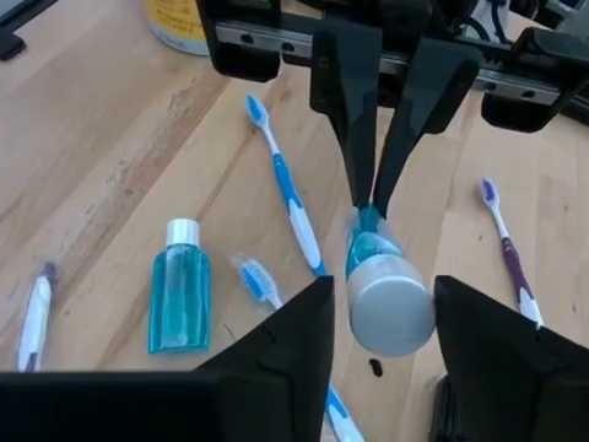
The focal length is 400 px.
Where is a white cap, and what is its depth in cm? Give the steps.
Location: (180, 227)
Opposite edges: (167, 232), (199, 232)
Size in the image = 199 - 167 = 32 px
Real size ≈ 2.1 cm
Distance from the camera = focal length × real size / size in the image = 400 × 2.1 / 32 = 26.2 cm
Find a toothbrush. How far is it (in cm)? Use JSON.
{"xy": [258, 112], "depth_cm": 35.1}
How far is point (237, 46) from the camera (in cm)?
20.8
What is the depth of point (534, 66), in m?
0.189
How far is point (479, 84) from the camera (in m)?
0.194
